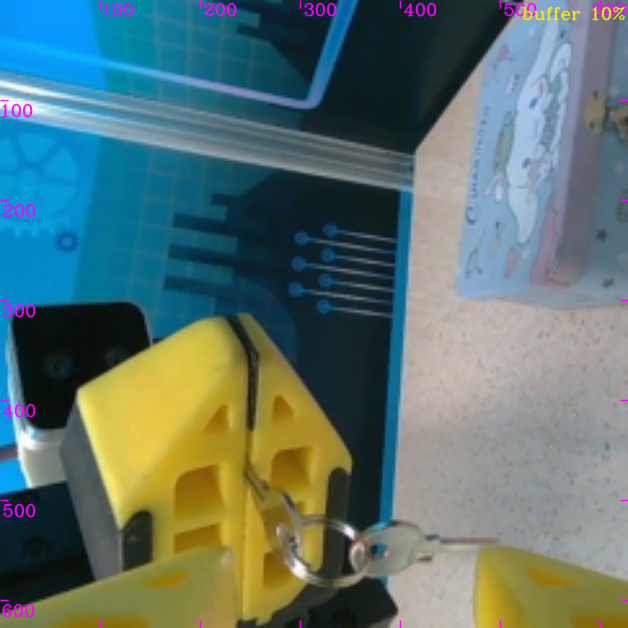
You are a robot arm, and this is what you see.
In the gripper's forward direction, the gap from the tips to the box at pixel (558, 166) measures 0.256 metres.
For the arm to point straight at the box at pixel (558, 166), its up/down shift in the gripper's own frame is 0.015 metres up.
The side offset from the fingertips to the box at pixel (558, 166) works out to 0.106 metres to the right.
